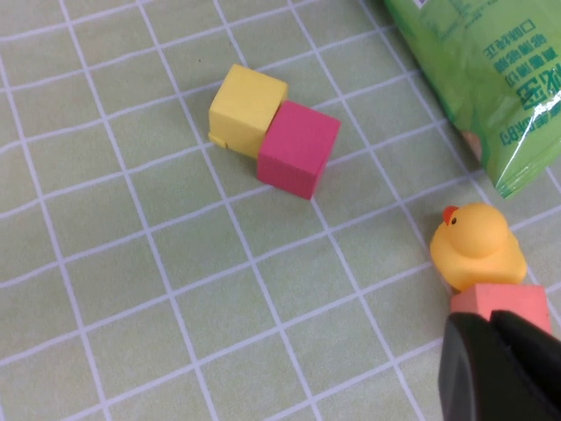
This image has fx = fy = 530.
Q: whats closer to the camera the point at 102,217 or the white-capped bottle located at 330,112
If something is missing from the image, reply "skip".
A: skip
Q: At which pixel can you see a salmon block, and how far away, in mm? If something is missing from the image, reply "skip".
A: 500,303, 270 mm
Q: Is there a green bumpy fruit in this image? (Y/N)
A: N
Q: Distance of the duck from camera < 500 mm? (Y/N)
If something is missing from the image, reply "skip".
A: Y
